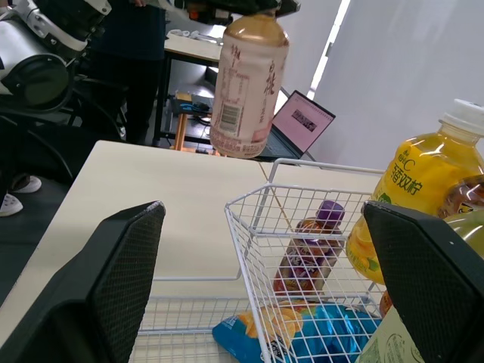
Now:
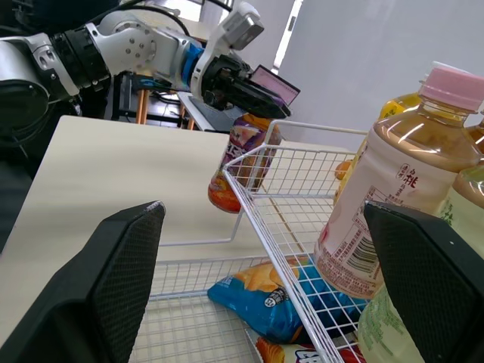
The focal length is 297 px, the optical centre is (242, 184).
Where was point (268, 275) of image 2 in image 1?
[270, 322]
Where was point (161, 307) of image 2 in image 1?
[163, 343]
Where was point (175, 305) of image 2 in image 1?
[177, 342]
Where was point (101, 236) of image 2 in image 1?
on the gripper
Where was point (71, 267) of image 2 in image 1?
on the gripper
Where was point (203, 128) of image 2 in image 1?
hidden
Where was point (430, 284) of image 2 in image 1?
on the gripper
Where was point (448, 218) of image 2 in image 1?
hidden
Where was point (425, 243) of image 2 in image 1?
on the gripper
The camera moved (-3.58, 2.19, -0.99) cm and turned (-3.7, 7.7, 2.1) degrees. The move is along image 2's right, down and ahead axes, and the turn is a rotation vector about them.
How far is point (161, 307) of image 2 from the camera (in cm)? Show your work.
Match in image 1: (163, 343)
Lens distortion: small
With the camera's turn undone = (163, 343) rotated by (3.7, -7.7, -2.1) degrees = (128, 329)
Parallax in x = 128 - 161 = -33 px
Pixels from centre = 128 - 242 = -114 px
Depth = (focal length · move right - pixels from centre · move ahead) / parallax = (297 · (-3.58) - (-114) · (-0.99)) / (-33) = (-1063.26 - 112.86) / (-33) = -1176.12 / (-33) = 35.6 cm
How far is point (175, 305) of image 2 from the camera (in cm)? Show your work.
Match in image 1: (177, 342)
Lens distortion: small
With the camera's turn undone = (177, 342) rotated by (3.7, -7.7, -2.1) degrees = (142, 327)
Parallax in x = 142 - 175 = -33 px
Pixels from centre = 142 - 242 = -100 px
Depth = (focal length · move right - pixels from centre · move ahead) / parallax = (297 · (-3.58) - (-100) · (-0.99)) / (-33) = (-1063.26 - 99) / (-33) = -1162.26 / (-33) = 35.2 cm
